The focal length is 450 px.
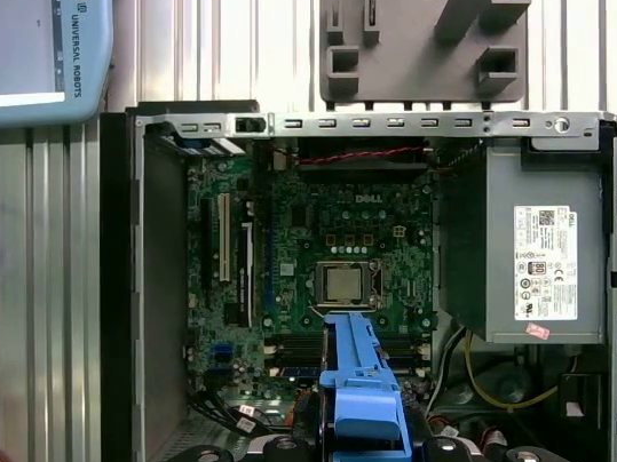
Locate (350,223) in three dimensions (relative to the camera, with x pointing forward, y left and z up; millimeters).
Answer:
(445, -42, 7)

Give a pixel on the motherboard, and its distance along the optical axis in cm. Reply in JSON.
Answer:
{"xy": [330, 252], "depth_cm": 44.5}

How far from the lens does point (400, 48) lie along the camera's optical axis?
0.454 meters

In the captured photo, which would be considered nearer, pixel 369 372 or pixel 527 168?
pixel 369 372

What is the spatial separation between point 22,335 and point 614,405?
54.2 centimetres

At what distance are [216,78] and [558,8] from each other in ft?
1.175

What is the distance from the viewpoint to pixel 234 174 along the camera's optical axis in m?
0.454

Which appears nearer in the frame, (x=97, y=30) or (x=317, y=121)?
(x=317, y=121)

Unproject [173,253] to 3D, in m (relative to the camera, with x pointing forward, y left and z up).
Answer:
(0.408, 0.120, -0.020)

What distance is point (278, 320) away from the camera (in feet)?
1.474

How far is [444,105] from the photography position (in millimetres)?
456

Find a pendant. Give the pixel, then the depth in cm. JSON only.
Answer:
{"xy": [32, 37], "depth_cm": 45.7}

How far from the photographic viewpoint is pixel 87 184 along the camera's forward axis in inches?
18.97

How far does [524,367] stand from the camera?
439 mm

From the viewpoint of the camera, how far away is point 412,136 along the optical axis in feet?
0.962

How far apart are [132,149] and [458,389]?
1.197ft

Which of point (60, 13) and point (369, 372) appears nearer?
point (369, 372)

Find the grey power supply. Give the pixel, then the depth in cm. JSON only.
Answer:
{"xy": [542, 252], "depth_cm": 29.6}

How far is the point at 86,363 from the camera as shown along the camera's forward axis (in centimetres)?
48.2

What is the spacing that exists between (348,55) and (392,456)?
1.258 ft
